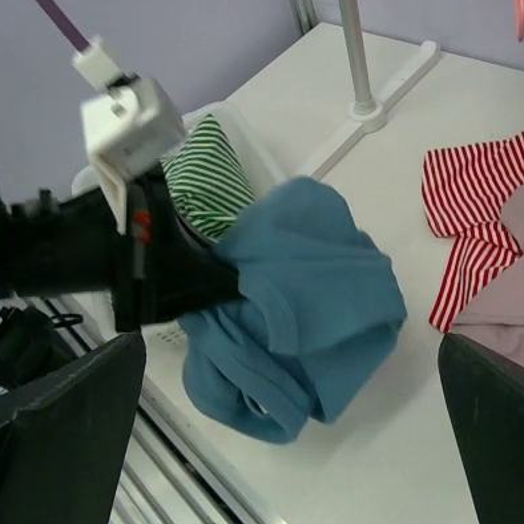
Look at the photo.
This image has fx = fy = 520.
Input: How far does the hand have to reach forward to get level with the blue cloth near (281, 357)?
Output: 0.120 m
